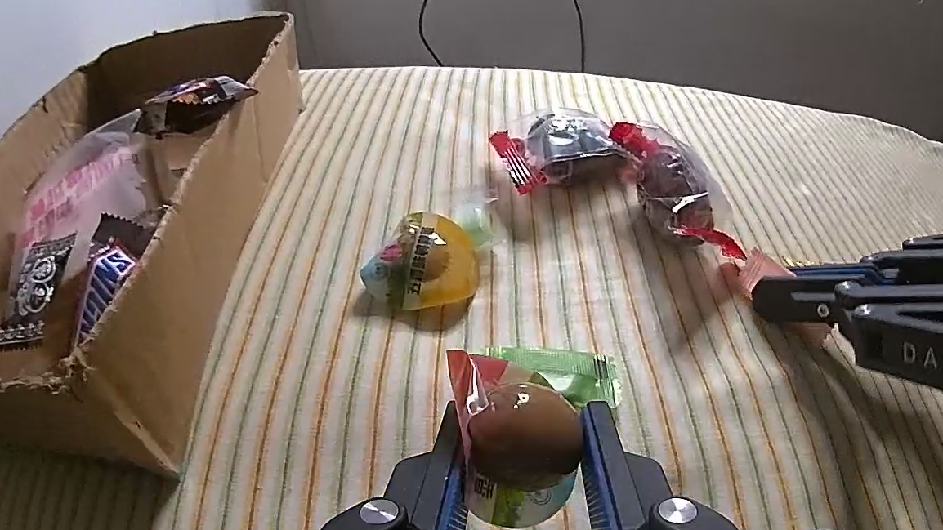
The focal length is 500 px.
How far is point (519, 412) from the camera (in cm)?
10.1
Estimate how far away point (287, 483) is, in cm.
13.1
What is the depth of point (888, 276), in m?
0.16
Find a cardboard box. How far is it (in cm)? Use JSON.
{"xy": [122, 395], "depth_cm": 9.7}
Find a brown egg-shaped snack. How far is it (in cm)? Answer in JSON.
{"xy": [526, 439], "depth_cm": 9.9}
